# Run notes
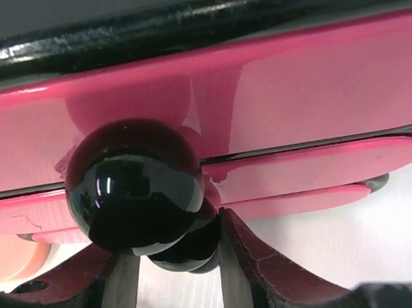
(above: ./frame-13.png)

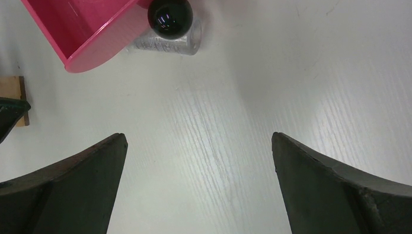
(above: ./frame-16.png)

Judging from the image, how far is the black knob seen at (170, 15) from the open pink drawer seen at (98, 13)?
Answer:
~8 cm
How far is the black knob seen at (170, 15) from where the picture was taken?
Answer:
~16 cm
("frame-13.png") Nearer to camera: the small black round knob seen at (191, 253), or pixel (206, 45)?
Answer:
Pixel (206, 45)
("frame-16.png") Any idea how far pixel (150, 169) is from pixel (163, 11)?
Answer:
~19 cm
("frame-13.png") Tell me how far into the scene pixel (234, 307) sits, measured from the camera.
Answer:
~10 cm
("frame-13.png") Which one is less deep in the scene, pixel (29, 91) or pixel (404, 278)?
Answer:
Pixel (29, 91)
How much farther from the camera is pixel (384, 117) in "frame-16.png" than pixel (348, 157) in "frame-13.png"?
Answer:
9 cm
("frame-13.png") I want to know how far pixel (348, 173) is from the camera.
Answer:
~14 cm
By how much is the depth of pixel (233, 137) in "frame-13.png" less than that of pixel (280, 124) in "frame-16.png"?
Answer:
14 cm
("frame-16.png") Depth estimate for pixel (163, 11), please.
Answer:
~16 cm
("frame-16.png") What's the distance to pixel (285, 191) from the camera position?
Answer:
~13 cm
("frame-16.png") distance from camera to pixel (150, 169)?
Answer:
~29 cm
